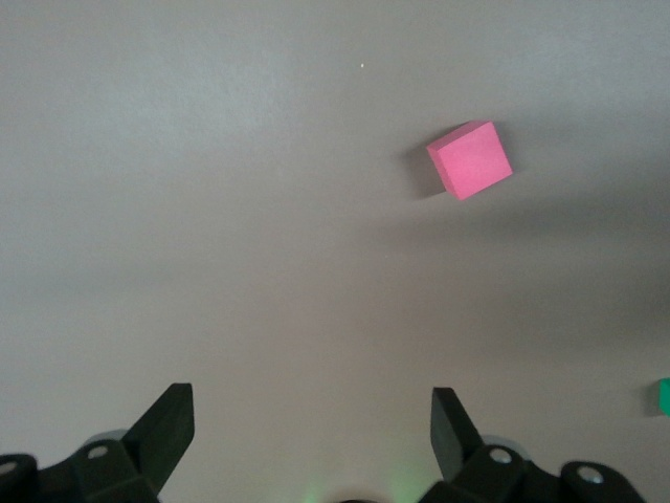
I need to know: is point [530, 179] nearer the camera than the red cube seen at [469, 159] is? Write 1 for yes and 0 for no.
0

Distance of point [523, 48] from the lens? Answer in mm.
429 millimetres, roughly.

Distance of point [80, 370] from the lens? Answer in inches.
That's 22.8 inches.

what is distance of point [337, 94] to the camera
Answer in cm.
45.0 centimetres or so.

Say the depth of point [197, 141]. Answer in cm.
I'd estimate 47.1 centimetres.

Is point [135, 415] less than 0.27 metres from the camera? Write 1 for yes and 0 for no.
0

